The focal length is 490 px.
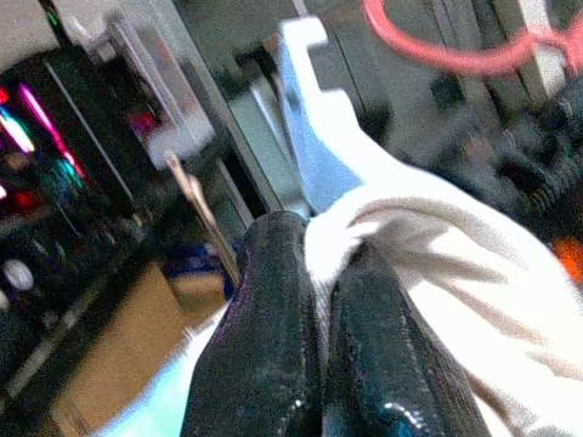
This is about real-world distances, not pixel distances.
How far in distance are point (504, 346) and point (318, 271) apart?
0.04 metres

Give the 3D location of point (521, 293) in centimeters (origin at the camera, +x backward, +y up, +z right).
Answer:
(-9.8, -1.5, 4.5)

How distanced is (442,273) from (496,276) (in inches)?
0.40

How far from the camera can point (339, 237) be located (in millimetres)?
83

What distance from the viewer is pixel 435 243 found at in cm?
9.9

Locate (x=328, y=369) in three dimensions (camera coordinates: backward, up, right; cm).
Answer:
(-7.0, -2.1, 0.5)

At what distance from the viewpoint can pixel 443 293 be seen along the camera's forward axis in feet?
0.34

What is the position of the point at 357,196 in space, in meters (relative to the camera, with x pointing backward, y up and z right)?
(-0.089, 0.004, 0.012)

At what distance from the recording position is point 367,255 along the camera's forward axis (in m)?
0.08

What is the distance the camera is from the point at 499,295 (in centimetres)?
10.0

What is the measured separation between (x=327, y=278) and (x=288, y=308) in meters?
0.01

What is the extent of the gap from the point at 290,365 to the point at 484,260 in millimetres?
57

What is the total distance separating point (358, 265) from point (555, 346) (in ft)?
0.14

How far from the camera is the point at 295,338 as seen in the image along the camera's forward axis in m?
0.06

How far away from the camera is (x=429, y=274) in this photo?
0.10 metres

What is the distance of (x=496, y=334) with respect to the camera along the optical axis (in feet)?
0.32

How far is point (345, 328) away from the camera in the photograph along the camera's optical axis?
0.07m
